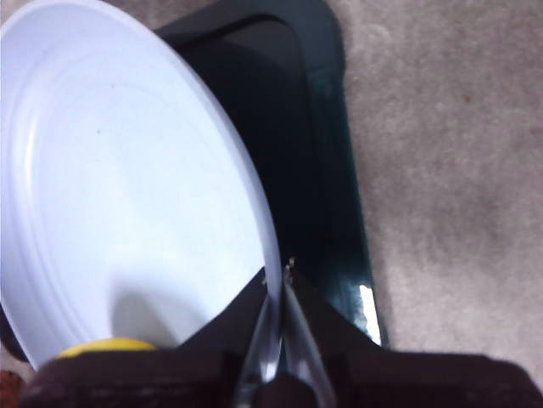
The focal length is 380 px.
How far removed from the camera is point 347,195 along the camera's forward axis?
5.50 inches

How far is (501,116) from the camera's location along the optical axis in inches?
4.72

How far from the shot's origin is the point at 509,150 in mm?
121

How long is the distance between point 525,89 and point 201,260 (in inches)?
5.32

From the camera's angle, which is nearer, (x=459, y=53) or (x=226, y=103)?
(x=459, y=53)

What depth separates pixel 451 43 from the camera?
12.2cm

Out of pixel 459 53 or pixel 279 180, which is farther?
pixel 279 180

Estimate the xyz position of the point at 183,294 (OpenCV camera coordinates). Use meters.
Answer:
(-0.045, 0.043, 0.182)

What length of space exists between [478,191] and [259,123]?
8.3 cm

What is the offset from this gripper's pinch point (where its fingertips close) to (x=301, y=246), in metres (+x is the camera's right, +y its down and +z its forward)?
(0.008, -0.012, 0.028)

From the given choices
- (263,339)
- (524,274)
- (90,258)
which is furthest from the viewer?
(90,258)

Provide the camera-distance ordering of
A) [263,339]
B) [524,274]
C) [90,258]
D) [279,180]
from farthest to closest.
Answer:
[90,258] → [279,180] → [524,274] → [263,339]

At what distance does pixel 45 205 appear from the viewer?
0.704ft

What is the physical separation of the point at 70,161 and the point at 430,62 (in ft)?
0.57

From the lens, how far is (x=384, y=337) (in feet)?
0.49

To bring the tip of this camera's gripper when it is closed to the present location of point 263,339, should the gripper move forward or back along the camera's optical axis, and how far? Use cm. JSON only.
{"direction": "back", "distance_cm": 1.9}

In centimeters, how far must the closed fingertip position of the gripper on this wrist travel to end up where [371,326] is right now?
4.4

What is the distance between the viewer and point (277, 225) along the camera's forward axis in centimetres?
15.8

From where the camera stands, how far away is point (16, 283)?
0.727ft

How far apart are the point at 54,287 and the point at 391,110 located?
8.27 inches

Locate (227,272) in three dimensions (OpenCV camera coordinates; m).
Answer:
(-0.021, 0.029, 0.160)

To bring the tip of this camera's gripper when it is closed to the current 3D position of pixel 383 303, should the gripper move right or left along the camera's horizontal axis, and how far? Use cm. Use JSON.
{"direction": "right", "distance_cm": 4.0}

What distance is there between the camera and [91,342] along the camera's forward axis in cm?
18.6

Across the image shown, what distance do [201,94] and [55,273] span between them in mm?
171

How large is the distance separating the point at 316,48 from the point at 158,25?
78 mm

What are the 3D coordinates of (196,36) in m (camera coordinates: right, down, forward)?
(-0.033, -0.068, 0.157)

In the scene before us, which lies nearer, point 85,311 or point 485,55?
point 485,55
